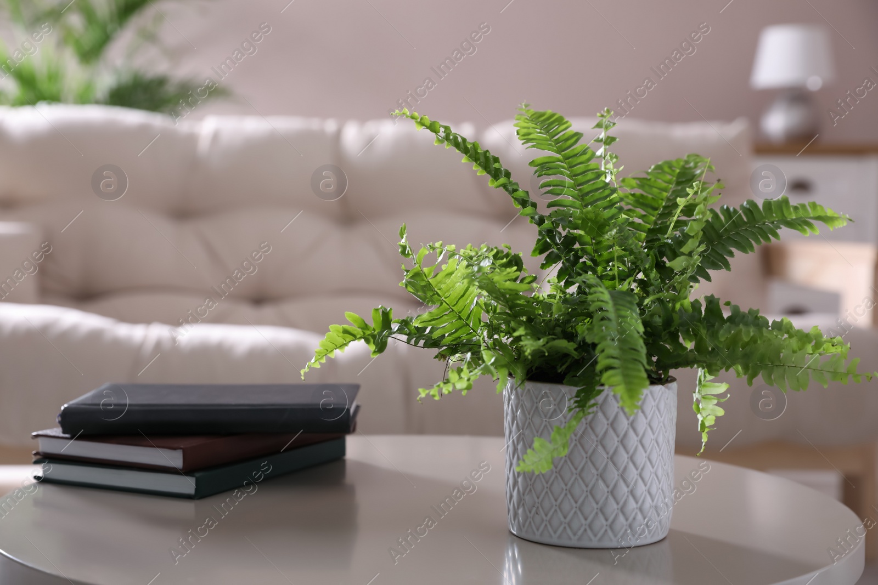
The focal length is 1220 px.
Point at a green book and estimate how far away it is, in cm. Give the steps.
Pixel: (192, 479)
Endpoints: (37, 479), (342, 455)
Size in pixels = √((342 − 37)² + (479 − 455)²) = 306 px
Physical size ≈ 25.2 cm
Distance = focal length × physical size / size in pixels = 1220 × 25.2 / 306 = 100.5 cm
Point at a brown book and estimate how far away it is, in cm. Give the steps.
Pixel: (171, 449)
Endpoints: (34, 454), (342, 436)
Size in pixels = √((342 − 34)² + (454 − 436)²) = 309 px
Physical size ≈ 25.1 cm
Distance = focal length × physical size / size in pixels = 1220 × 25.1 / 309 = 99.1 cm
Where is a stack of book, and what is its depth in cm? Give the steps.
Pixel: (196, 434)
Endpoints: (35, 453), (354, 421)
Size in pixels = √((354 − 35)² + (453 − 421)²) = 321 px
Physical size ≈ 26.3 cm
Distance = focal length × physical size / size in pixels = 1220 × 26.3 / 321 = 100.0 cm
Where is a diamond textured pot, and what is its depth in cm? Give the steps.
Pixel: (592, 469)
Endpoints: (507, 454), (671, 482)
Size in pixels = √((671 − 507)² + (482 − 454)²) = 166 px
Physical size ≈ 11.9 cm
Distance = focal length × physical size / size in pixels = 1220 × 11.9 / 166 = 87.5 cm
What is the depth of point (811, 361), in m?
0.83
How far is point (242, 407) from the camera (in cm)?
100.6
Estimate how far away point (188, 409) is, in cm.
100.1
